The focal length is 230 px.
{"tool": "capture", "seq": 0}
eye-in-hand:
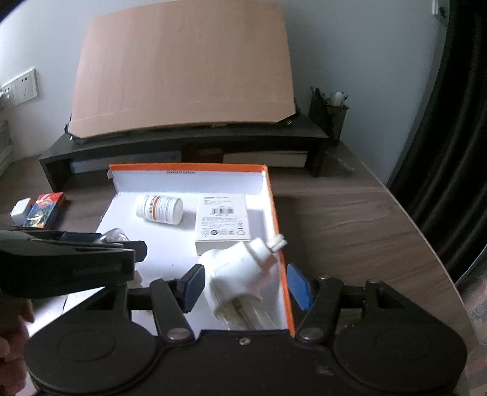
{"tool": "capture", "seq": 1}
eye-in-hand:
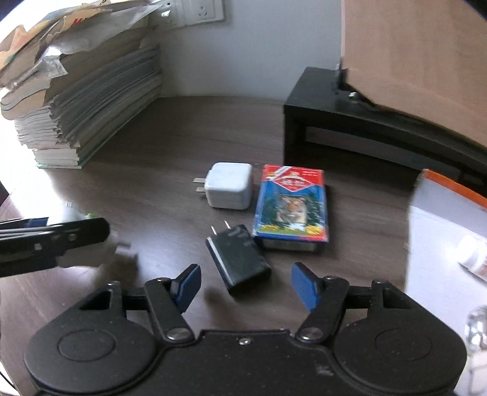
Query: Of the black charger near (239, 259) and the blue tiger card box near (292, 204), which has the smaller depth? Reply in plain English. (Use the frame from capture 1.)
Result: It's the black charger.
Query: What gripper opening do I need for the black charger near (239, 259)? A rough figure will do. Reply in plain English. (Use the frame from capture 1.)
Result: I'd estimate 0.03 m.
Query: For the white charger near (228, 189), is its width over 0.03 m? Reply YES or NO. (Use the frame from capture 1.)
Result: YES
